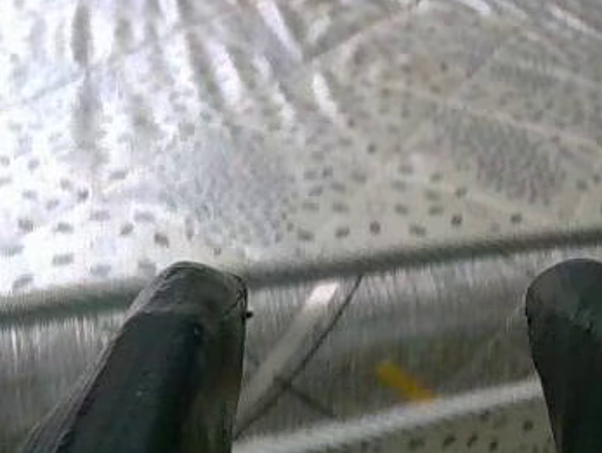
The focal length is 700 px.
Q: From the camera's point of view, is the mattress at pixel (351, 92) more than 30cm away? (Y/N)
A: Y
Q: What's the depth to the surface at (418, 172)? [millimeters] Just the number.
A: 366
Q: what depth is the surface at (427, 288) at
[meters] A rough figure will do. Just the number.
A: 0.30
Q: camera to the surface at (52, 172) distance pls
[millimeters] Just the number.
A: 339
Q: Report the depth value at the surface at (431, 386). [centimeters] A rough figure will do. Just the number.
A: 31
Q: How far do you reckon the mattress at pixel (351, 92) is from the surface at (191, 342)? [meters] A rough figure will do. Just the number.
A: 0.38
